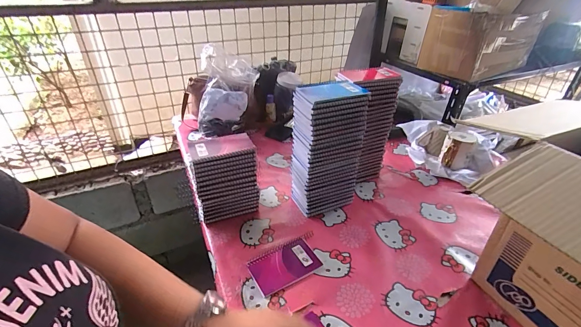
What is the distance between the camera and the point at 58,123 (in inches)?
39.42

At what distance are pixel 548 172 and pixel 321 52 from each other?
1066mm

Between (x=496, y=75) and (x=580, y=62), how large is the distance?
21.11 inches

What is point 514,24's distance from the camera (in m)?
1.00

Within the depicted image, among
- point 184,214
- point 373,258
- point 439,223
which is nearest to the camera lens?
point 373,258

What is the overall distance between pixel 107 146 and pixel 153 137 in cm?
16.0

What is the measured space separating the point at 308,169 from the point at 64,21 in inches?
33.07

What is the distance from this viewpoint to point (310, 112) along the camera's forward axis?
0.57 metres

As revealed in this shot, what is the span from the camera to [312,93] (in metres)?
0.61

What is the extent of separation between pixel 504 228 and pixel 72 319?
0.58 metres

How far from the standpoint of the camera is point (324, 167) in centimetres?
65.4

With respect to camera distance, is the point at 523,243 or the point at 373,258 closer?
the point at 523,243

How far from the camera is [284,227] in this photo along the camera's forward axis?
2.209 ft

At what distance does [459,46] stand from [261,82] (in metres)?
0.67

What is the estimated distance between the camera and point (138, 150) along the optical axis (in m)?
1.16

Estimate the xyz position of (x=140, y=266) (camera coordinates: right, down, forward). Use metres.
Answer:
(-0.180, 0.124, 0.360)

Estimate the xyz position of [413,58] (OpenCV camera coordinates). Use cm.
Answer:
(50.4, -42.9, 122.6)

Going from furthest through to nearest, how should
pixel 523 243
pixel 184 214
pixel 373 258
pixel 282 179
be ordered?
pixel 184 214
pixel 282 179
pixel 373 258
pixel 523 243

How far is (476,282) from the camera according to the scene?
551 mm

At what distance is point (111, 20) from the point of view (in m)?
0.91

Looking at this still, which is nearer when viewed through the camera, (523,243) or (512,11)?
(523,243)

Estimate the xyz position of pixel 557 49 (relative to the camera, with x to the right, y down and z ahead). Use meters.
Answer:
(1.112, -0.475, 1.249)
